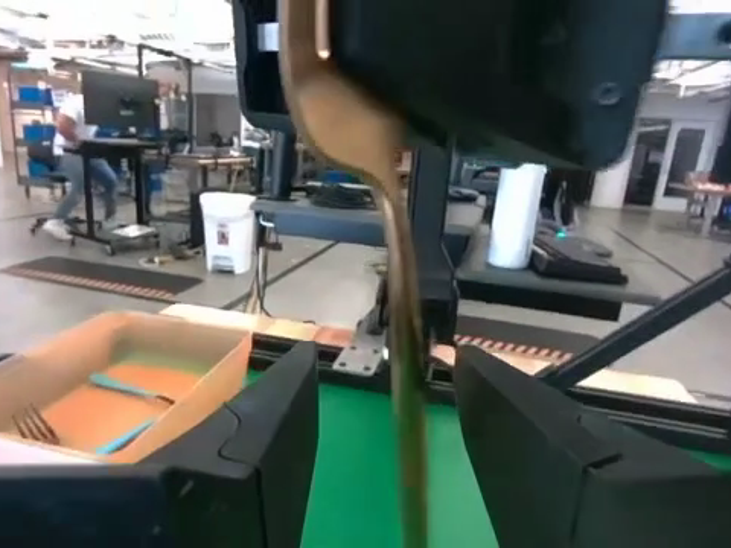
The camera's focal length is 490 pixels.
Q: Depth reading at the point at (705, 373)?
A: 2.51 meters
Q: In this picture, how far from the camera is the point at (244, 317)?
A: 0.75 meters
Q: How far is the point at (539, 423) from where the picture was taken?
A: 0.07 meters
